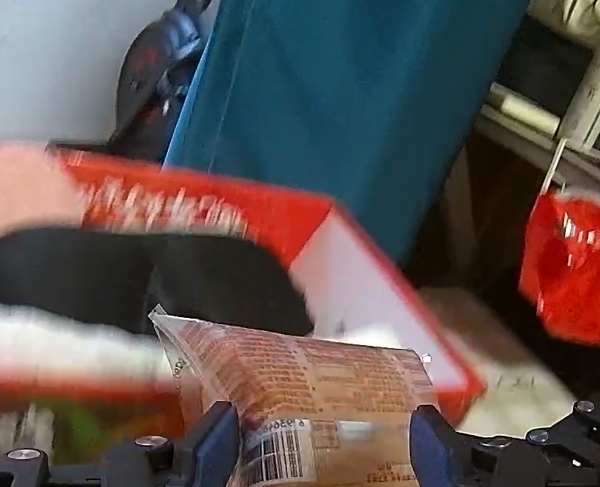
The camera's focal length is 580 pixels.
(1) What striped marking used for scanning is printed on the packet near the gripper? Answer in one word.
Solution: Barcode
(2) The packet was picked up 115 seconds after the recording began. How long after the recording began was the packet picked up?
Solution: It was picked up 115 seconds after the recording began.
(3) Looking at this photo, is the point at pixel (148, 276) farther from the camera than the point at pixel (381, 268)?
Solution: no
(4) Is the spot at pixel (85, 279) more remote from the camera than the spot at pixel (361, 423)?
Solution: yes
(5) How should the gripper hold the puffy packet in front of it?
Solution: Grip it gently so the packet doesn't burst or get its contents crushed.
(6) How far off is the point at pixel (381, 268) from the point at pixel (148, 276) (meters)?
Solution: 0.17
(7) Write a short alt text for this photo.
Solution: A gripper holds a sealed plastic packet in front of a red box with a pale inside.
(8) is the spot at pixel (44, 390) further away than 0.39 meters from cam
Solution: no
